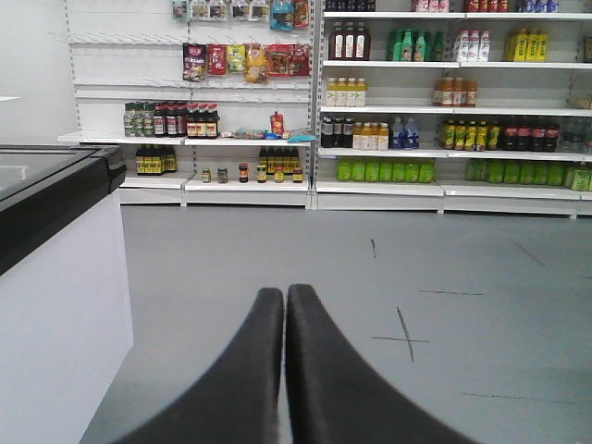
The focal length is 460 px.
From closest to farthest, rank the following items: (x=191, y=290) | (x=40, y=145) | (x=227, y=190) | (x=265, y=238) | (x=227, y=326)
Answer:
(x=40, y=145) → (x=227, y=326) → (x=191, y=290) → (x=265, y=238) → (x=227, y=190)

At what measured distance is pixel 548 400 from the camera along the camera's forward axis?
1.433 meters

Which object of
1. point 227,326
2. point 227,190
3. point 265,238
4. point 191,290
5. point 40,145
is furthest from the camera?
point 227,190

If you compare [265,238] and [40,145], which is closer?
[40,145]

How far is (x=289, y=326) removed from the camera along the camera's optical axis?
4.53 inches

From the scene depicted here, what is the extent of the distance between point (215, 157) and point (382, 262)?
1663 millimetres

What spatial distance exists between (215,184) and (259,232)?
673 mm

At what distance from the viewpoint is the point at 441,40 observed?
3.153 m

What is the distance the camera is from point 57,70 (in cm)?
339.7

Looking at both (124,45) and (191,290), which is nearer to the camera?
(191,290)

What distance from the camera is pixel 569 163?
321.4 centimetres

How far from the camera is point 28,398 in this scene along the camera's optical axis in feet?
2.176

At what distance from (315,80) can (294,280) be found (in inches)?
67.44

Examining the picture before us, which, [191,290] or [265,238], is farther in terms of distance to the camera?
[265,238]

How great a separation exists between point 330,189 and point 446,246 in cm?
90.6

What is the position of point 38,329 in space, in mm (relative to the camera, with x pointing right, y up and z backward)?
(-371, -191, -693)

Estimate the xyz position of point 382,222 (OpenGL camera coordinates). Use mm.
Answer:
(625, -130, -2954)

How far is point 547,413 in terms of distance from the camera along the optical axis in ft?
4.528

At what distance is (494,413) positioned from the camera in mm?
1378

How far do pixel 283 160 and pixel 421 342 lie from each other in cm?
190.6

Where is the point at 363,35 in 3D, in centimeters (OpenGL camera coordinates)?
(49.4, 106.8, -293.6)

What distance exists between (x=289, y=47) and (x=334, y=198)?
1108mm

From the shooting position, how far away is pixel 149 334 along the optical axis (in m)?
1.747
